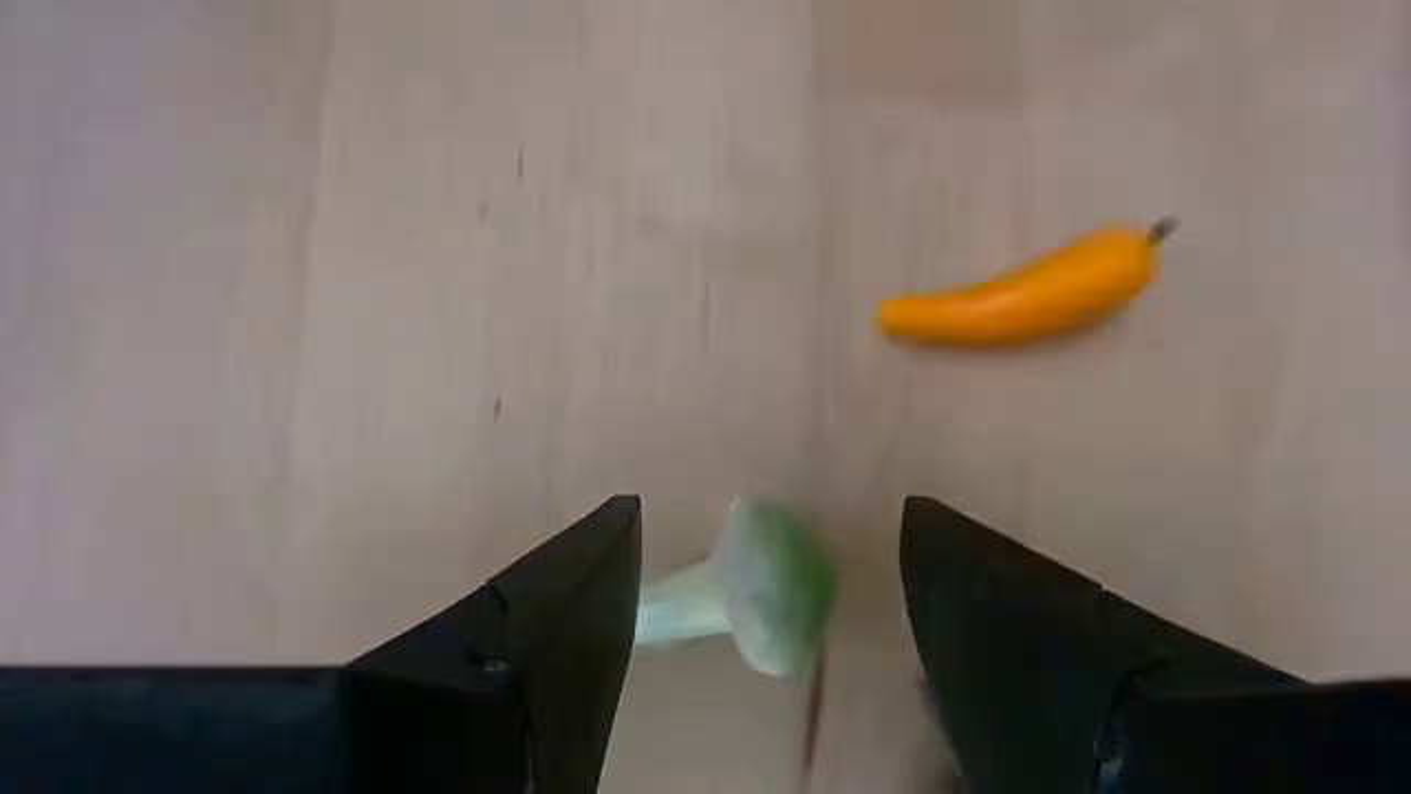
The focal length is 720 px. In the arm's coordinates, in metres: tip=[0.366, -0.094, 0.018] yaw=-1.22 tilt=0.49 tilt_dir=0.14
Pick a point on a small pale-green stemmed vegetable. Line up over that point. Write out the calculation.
Small pale-green stemmed vegetable: at (759, 585)
Going straight down, the gripper lands at: (769, 526)
Gap right in the image: about -0.002 m
Gap up in the image: about -0.010 m
Image right, in the arm's axes = (cos(yaw), sin(yaw)) = (cos(-1.22), sin(-1.22)) = (0.344, -0.939)
Image up, in the arm's axes = (-sin(yaw), cos(yaw)) = (0.939, 0.344)
Move = gap right * image right + gap up * image up = -0.002 * (0.344, -0.939) + (-0.010) * (0.939, 0.344) = (-0.010, -0.002) m
Goal = tip + move = (0.366, -0.094) + (-0.010, -0.002) = (0.356, -0.096) m
Distance to move = sqrt((-0.010)^2 + (-0.002)^2) = 0.010 m
Lined up to begin with (within 0.02 m)? 0.010 < 0.02, so yes
